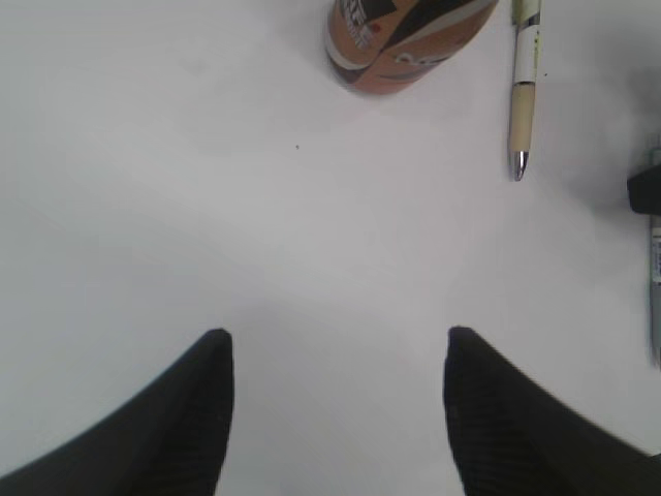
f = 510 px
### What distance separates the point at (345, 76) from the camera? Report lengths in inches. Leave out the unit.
10.0

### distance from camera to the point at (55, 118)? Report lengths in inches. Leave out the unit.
9.3

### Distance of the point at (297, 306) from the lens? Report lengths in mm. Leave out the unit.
263

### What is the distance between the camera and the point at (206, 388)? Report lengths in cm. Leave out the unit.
9.6

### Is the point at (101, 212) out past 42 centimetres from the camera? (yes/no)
no

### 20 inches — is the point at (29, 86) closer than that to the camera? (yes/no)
yes

